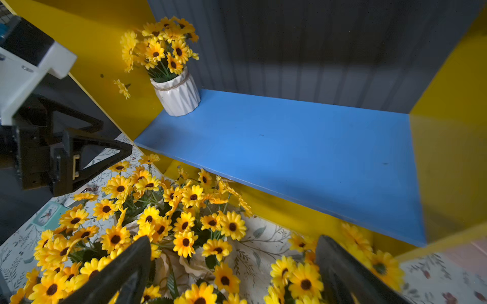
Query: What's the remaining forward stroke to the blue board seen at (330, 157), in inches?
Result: 7.1
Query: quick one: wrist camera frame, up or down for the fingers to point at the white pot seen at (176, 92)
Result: up
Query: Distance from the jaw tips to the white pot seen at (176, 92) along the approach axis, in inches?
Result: 12.5
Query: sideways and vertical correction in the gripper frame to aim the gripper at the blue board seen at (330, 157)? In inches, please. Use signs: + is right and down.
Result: (5.9, 1.8)
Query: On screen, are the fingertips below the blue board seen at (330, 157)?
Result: yes
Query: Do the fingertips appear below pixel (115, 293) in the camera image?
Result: no
